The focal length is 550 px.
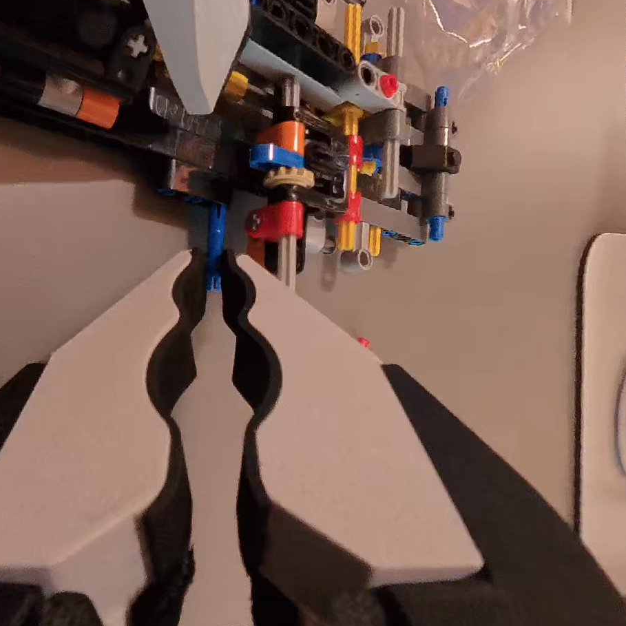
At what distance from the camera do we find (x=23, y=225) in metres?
0.119

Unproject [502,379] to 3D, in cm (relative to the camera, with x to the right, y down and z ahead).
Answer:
(8.4, 3.1, 28.2)

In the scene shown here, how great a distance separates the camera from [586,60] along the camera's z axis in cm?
33.5

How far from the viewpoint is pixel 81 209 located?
129 mm

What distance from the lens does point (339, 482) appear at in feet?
0.248

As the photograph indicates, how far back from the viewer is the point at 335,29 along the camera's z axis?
0.188 metres

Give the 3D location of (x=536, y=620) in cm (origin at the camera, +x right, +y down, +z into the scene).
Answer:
(2.3, 3.3, 6.4)

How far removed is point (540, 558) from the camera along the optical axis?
7.1 centimetres

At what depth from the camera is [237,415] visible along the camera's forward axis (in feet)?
0.548

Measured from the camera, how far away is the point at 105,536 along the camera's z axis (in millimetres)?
63

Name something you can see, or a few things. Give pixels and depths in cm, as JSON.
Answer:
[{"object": "lego model", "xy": [329, 142], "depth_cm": 15.2}, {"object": "small blue pin", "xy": [212, 231], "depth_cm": 14.8}]
